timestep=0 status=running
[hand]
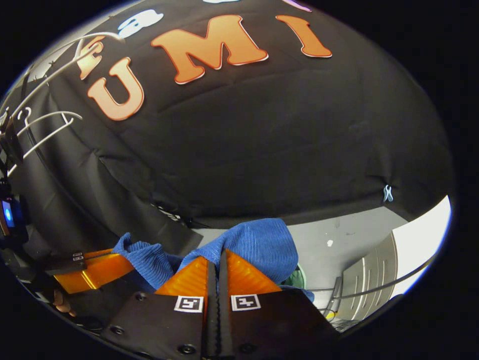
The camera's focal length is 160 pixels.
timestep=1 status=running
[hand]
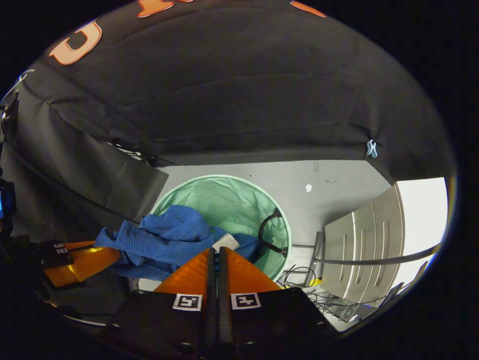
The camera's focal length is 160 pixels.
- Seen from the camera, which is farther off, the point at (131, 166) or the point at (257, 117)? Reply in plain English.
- In terms of distance to the camera, between the point at (131, 166) and the point at (257, 117) the larger belongs to the point at (131, 166).
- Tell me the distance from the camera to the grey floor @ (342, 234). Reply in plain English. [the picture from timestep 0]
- The z-distance from the camera to the grey floor @ (342, 234) is 0.842 meters.
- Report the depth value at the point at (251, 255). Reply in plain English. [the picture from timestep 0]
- The picture puts the point at (251, 255) at a depth of 0.135 meters.
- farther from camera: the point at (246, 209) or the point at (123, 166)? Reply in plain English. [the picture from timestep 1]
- Of the point at (246, 209) and the point at (123, 166), the more distant from the viewpoint is the point at (123, 166).
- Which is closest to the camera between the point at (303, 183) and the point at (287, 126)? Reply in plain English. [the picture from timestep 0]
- Between the point at (303, 183) and the point at (287, 126), the one that comes first in depth is the point at (287, 126).
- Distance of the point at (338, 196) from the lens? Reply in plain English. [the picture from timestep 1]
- The z-distance from the camera to the point at (338, 196) is 0.833 meters.
